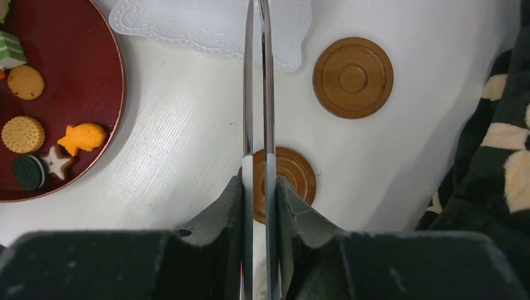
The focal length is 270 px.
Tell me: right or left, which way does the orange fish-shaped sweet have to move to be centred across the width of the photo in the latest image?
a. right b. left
a. right
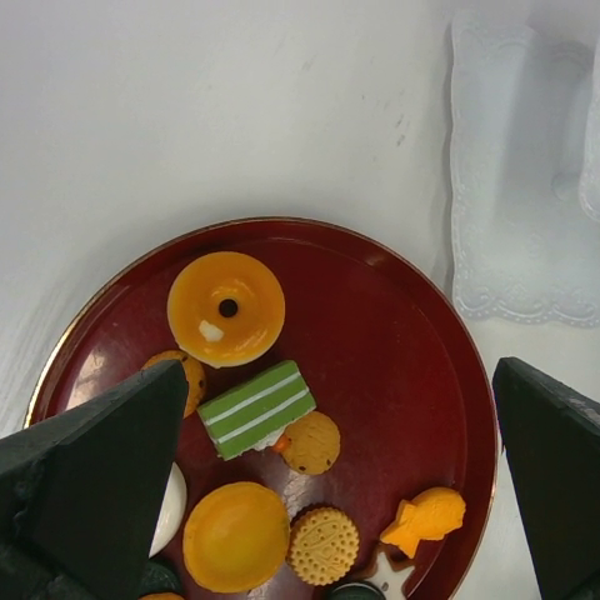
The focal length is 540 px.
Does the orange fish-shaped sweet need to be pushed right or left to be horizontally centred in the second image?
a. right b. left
b. left
